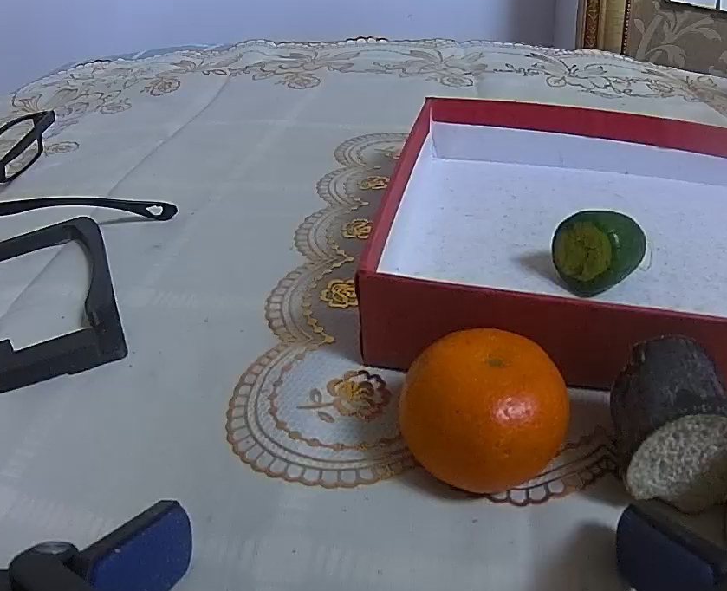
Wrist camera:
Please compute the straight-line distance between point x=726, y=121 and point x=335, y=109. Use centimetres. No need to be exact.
30 cm.
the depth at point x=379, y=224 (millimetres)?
211 mm.
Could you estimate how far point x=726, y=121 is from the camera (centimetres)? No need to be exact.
43 cm.
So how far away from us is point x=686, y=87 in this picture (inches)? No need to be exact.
21 in.
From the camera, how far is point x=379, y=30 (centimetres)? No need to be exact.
88 cm.
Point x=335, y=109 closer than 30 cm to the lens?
No.
